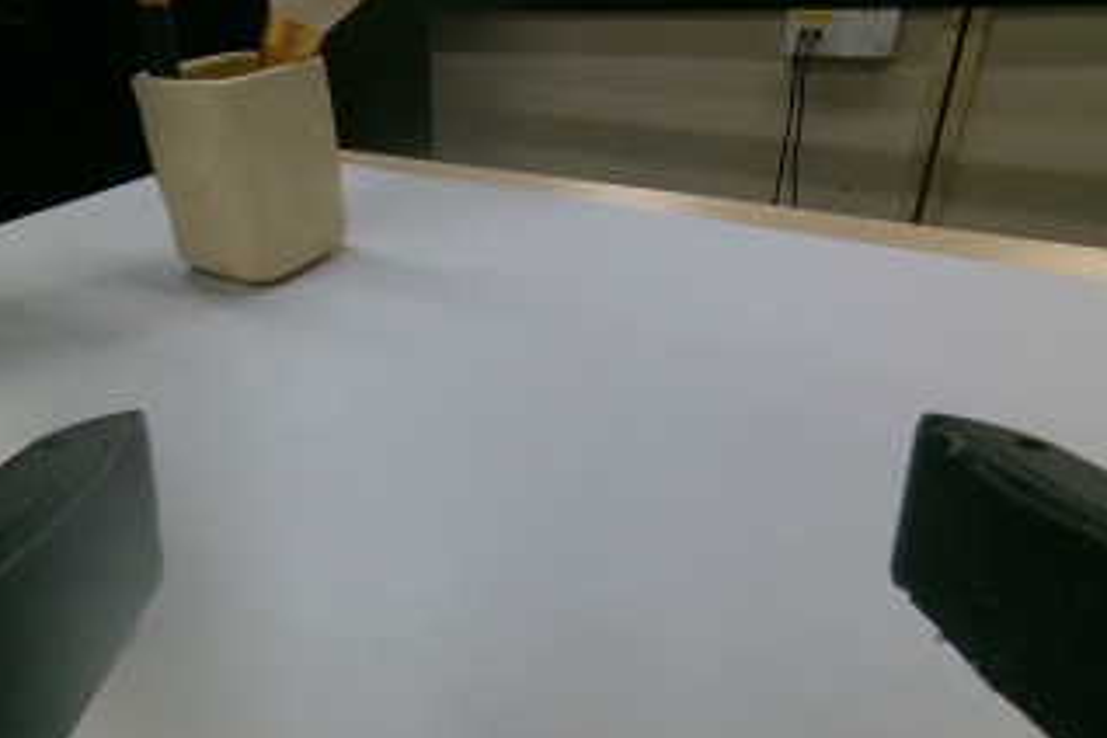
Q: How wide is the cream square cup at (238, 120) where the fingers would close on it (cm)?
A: 9.5 cm
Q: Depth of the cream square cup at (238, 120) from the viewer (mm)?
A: 366 mm
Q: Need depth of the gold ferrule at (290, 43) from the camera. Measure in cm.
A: 38.7 cm
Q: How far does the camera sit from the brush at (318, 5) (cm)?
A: 37.4 cm
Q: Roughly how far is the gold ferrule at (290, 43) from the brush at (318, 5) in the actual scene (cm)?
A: 2.5 cm
